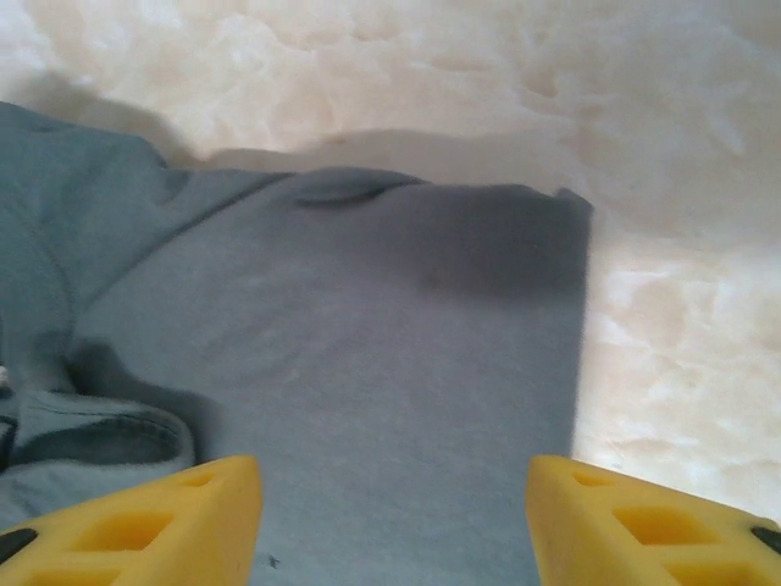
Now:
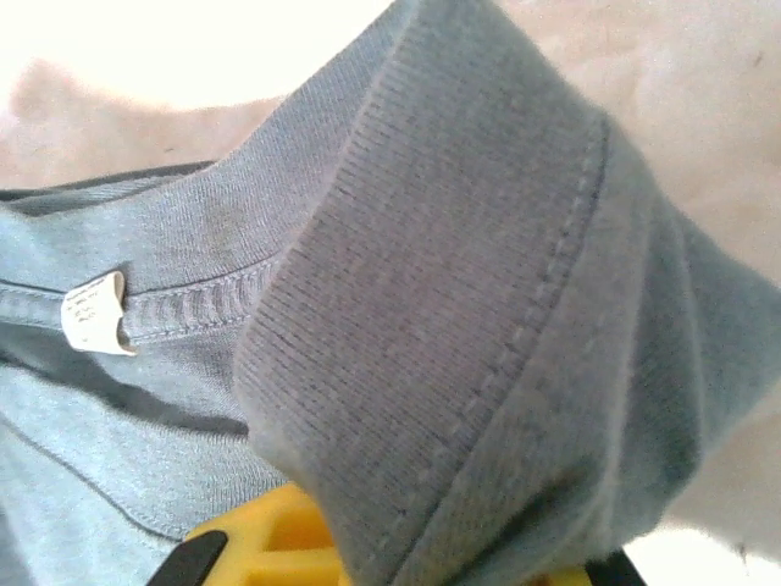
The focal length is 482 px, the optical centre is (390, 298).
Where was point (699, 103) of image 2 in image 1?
[741, 314]
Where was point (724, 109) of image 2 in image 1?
[751, 320]
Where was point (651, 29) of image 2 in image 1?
[724, 275]
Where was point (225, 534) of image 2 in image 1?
on the gripper
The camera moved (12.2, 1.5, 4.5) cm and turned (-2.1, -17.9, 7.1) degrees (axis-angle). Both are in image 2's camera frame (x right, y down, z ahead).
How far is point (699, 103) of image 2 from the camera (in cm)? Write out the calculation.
In image 1: (741, 314)
Lens distortion: small
Corrected for the turn = (741, 314) rotated by (2.1, 17.9, -7.1) degrees = (1051, 227)
Shift in x = 1051 - 699 = 352 px
Pixels from centre = 1051 - 390 = 661 px
Depth = (focal length · move right - pixels from centre · move ahead) / shift = (482 · 12.2 - 661 · 4.5) / 352 = (5880.4 - 2974.5) / 352 = 2905.9 / 352 = 8.3 cm
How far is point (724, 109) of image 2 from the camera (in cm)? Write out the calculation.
In image 1: (751, 320)
Lens distortion: small
Corrected for the turn = (751, 320) rotated by (2.1, 17.9, -7.1) degrees = (1070, 233)
Shift in x = 1070 - 724 = 346 px
Pixels from centre = 1070 - 390 = 680 px
Depth = (focal length · move right - pixels from centre · move ahead) / shift = (482 · 12.2 - 680 · 4.5) / 346 = (5880.4 - 3060) / 346 = 2820.4 / 346 = 8.2 cm
